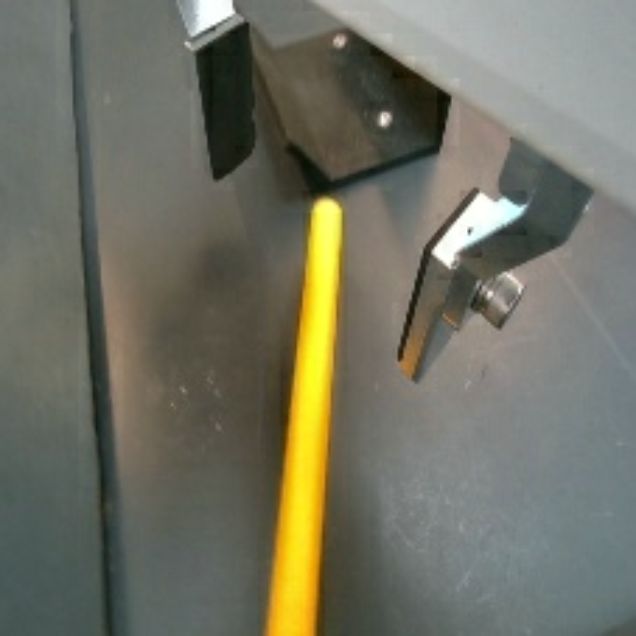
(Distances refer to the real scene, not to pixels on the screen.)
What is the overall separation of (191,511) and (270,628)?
66 mm

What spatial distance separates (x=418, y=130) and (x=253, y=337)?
153mm

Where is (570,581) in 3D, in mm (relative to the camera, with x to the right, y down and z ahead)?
(100, 79, 177)

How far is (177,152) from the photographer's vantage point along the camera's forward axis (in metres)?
0.291

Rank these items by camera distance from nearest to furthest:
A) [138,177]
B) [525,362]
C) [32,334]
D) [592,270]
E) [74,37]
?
[32,334]
[525,362]
[592,270]
[138,177]
[74,37]

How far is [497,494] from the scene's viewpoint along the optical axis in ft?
0.628

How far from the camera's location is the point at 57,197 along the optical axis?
24.5 centimetres

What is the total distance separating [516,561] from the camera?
7.07 inches

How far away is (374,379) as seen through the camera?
216mm

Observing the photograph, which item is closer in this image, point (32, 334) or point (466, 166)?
point (32, 334)

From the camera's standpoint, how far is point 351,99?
30.2 cm

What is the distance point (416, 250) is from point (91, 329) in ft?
0.599

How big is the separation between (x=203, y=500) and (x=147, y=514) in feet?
0.081

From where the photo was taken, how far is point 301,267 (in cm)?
24.7

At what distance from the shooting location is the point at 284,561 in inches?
5.63

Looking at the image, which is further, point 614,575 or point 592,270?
point 592,270

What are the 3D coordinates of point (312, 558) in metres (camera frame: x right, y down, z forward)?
(-0.002, 0.060, 0.145)

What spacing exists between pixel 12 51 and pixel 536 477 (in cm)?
36.3

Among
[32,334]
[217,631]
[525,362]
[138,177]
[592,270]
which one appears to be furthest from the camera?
[138,177]

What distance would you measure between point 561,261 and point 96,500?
9.96 inches

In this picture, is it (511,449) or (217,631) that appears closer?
(217,631)

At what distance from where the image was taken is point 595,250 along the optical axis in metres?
0.252

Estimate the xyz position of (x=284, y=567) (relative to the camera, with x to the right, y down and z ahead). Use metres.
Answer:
(-0.011, 0.062, 0.142)
